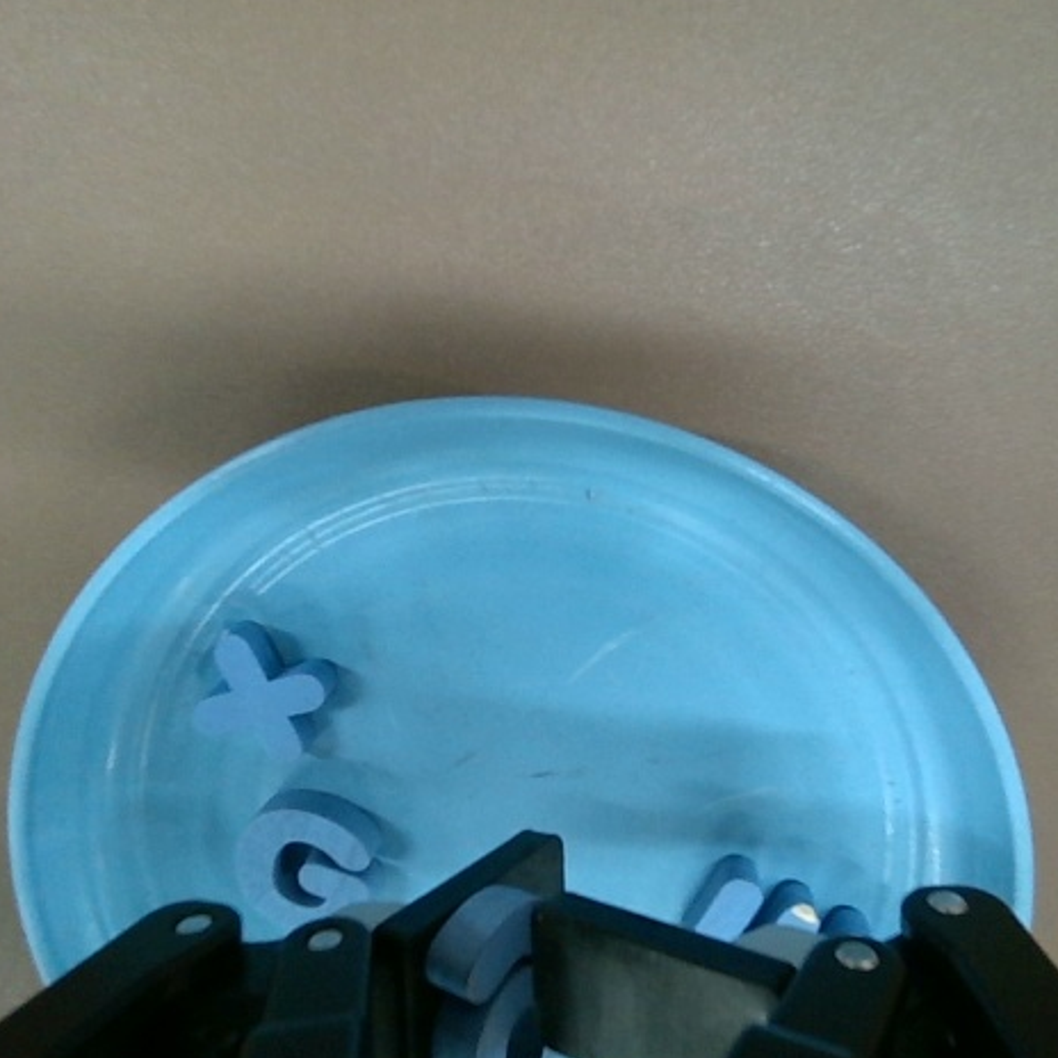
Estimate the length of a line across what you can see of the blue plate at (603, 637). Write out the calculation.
Actual size ≈ 17.0 cm
Edges: (28, 700), (961, 649)
Size in the image = √((961 - 28)² + (700 - 649)²) = 934 px
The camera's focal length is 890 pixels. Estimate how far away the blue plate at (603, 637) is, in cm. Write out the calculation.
Distance from the camera = focal length · actual size / size in the image = 890 · 17.0 / 934 = 16.2 cm
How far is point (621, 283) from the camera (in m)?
0.162
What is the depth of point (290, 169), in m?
0.161
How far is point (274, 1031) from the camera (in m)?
0.092
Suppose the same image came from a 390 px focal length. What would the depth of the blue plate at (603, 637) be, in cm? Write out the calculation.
Distance from the camera = focal length · actual size / size in the image = 390 · 17.0 / 934 = 7.1 cm
